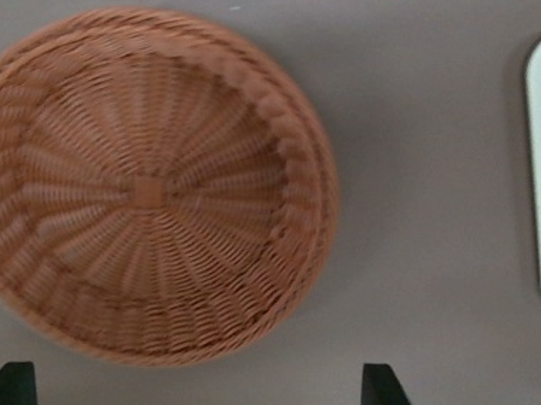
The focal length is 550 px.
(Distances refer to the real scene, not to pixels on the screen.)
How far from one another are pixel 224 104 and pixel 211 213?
94mm

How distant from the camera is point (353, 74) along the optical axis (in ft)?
1.437

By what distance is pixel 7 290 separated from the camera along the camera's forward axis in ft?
1.434

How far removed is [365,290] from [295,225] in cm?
11.1

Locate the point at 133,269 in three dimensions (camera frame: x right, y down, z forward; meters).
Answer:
(-0.121, 0.059, 0.481)

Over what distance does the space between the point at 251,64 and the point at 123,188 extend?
15.5 cm

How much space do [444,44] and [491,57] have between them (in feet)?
0.129

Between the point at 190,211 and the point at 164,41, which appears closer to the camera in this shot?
the point at 164,41

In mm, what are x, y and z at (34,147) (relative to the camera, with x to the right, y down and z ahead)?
(-190, -45, 435)

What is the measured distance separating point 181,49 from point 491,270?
1.111ft

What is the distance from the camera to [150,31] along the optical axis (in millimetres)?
361

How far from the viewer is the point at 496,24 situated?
0.429 meters

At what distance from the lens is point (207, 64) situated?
405 millimetres

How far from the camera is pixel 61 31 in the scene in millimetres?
362

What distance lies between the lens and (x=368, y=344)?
53.8 cm

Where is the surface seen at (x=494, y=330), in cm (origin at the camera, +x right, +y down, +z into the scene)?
(21.4, 12.2, 53.8)

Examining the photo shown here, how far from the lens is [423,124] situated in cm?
45.7

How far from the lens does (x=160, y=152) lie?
43.7 cm

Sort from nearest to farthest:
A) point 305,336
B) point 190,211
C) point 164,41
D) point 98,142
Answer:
point 164,41 → point 98,142 → point 190,211 → point 305,336

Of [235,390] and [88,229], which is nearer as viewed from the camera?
[88,229]

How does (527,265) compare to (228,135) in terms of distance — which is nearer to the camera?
(228,135)

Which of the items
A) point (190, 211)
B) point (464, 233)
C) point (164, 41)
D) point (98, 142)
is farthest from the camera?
point (464, 233)

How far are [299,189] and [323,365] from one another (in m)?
0.203
